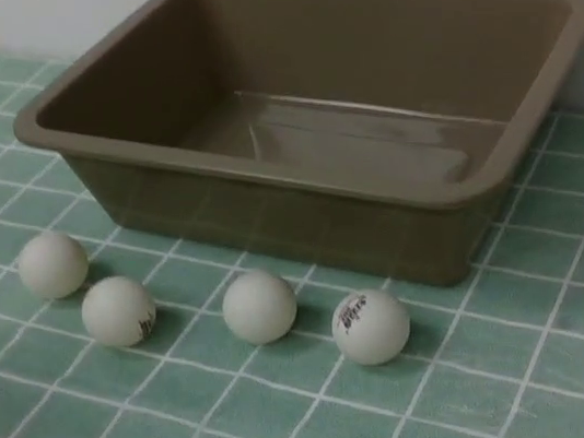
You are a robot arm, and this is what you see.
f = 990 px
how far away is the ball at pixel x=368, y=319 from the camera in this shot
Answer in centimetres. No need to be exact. 50 centimetres.
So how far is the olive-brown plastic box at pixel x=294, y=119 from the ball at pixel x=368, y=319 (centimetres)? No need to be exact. 27 centimetres.
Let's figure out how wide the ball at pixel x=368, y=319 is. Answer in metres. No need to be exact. 0.04 metres.
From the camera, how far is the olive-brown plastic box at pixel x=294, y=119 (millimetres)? 729 millimetres.
